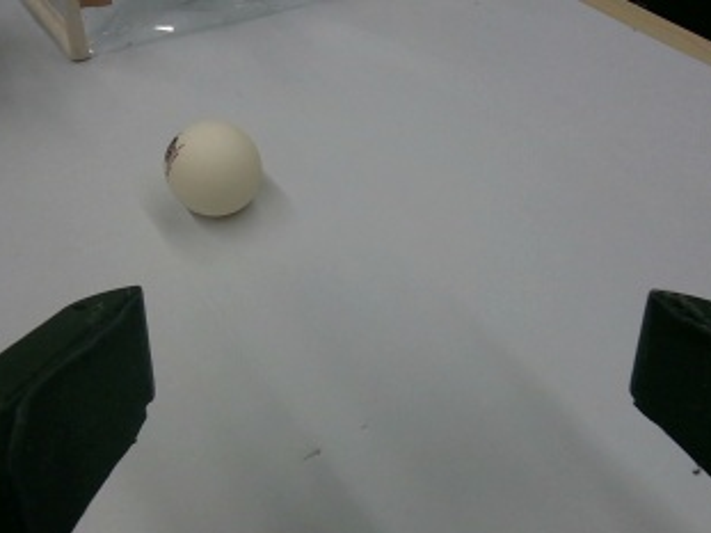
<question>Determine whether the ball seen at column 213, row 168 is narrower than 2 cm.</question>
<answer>No.</answer>
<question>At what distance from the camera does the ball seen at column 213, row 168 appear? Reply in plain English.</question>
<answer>The range from the camera to the ball seen at column 213, row 168 is 193 mm.</answer>
